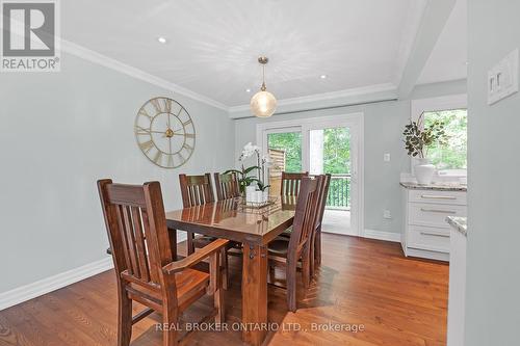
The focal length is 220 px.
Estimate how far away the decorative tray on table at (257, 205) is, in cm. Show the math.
Endpoints: (239, 205), (275, 203)
Actual size ≈ 34.6 cm
Size in pixels = sqrt((275 - 239)^2 + (205 - 203)^2) = 36 px
Distance = focal length * actual size / size in pixels = 220 * 34.6 / 36 = 211.4 cm
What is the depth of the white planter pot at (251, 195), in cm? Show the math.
Endpoints: (250, 185), (252, 203)
Actual size ≈ 18.3 cm
Size in pixels = sqrt((252 - 250)^2 + (203 - 185)^2) = 18 px
Distance = focal length * actual size / size in pixels = 220 * 18.3 / 18 = 223.7 cm
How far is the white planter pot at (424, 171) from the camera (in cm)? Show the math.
Endpoints: (424, 158), (424, 184)
Actual size ≈ 34.0 cm
Size in pixels = 184 - 158 = 26 px
Distance = focal length * actual size / size in pixels = 220 * 34.0 / 26 = 287.7 cm
